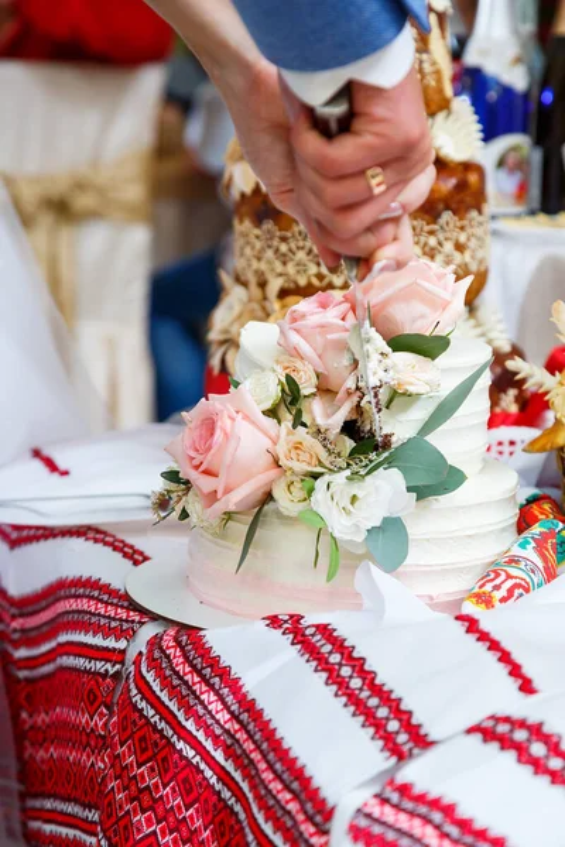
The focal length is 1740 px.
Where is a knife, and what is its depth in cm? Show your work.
Pixel: (334, 127)
Endpoints: (334, 96), (376, 441)
Span in pixels = √((376 - 334)² + (441 - 96)²) = 348 px
Real span ≈ 22.9 cm
Distance = focal length · real span / span in pixels = 1740 · 22.9 / 348 = 114.5 cm
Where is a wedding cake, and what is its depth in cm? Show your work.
Pixel: (331, 463)
Endpoints: (198, 596), (469, 283)
Span in pixels = √((469 - 198)² + (596 - 283)²) = 414 px
Real span ≈ 29.4 cm
Distance = focal length · real span / span in pixels = 1740 · 29.4 / 414 = 123.6 cm
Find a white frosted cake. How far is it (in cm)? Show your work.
Pixel: (428, 525)
Endpoints: (211, 604), (493, 460)
Span in pixels = √((493 - 211)² + (604 - 460)²) = 317 px
Real span ≈ 22.7 cm
Distance = focal length · real span / span in pixels = 1740 · 22.7 / 317 = 124.6 cm
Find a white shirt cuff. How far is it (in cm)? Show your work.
Pixel: (359, 71)
Endpoints: (294, 92), (414, 52)
Span in pixels = √((414 - 294)² + (92 - 52)²) = 126 px
Real span ≈ 8.2 cm
Distance = focal length · real span / span in pixels = 1740 · 8.2 / 126 = 113.2 cm
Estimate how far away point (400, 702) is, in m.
1.072
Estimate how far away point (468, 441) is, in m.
1.268
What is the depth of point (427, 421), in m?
1.236
